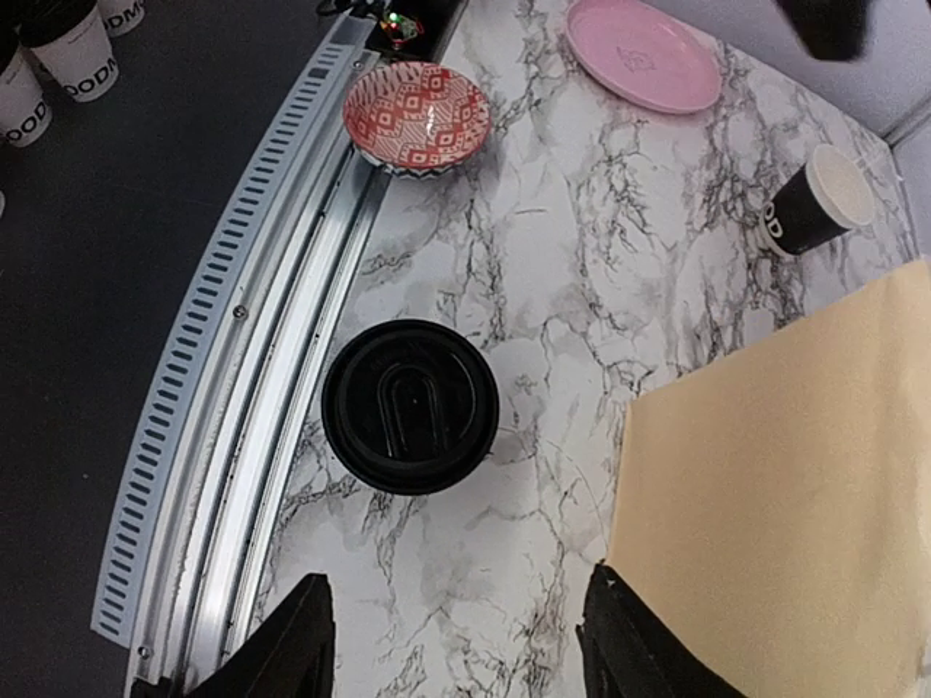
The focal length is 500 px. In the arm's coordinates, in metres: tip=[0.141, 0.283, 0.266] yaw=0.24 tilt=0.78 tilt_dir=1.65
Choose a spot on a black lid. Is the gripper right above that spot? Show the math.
Black lid: pixel (409, 388)
Spot straight below the gripper: (401, 533)
Gap right in the picture: about -0.001 m
Gap up in the picture: about 0.075 m
Picture right, in the arm's axes = (cos(yaw), sin(yaw)) = (cos(0.24), sin(0.24)) = (0.971, 0.238)
Picture up, in the arm's axes = (-sin(yaw), cos(yaw)) = (-0.238, 0.971)
Move = gap right * picture right + gap up * picture up = -0.001 * (0.971, 0.238) + 0.075 * (-0.238, 0.971) = (-0.019, 0.073) m
New position = tip + move = (0.141, 0.283) + (-0.019, 0.073) = (0.122, 0.356) m
Length of the move = sqrt((-0.019)^2 + 0.073^2) = 0.075 m
Lined up (within 0.02 m)? 0.075 >= 0.02, so no
